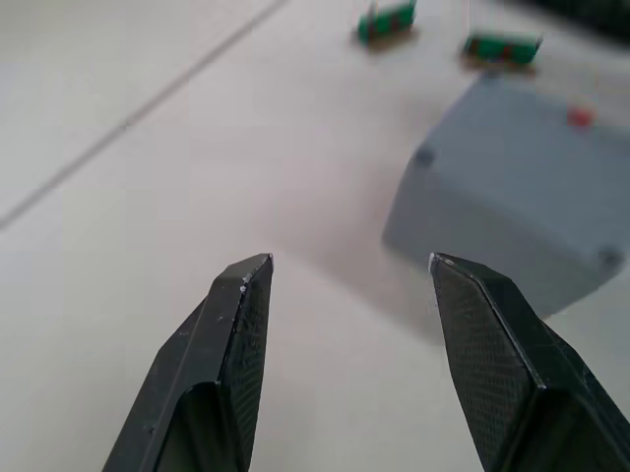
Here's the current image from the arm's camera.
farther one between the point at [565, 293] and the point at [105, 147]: The point at [105, 147].
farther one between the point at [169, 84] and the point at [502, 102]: The point at [169, 84].
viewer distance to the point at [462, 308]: 7.9 centimeters.
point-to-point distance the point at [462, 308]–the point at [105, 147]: 22.5 centimeters.
